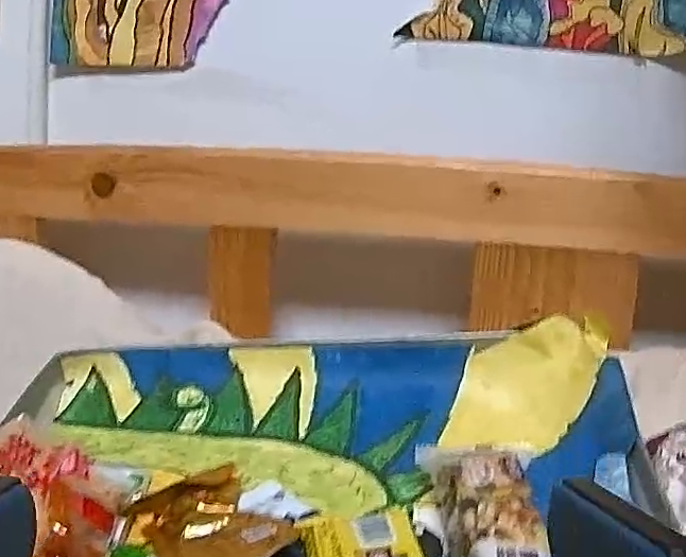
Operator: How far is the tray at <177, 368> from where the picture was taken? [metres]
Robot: 0.501 m
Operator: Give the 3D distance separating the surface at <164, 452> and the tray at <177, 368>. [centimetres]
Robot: 6.6 cm
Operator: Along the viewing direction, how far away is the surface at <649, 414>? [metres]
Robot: 0.427 m
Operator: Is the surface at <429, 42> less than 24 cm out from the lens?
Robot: no
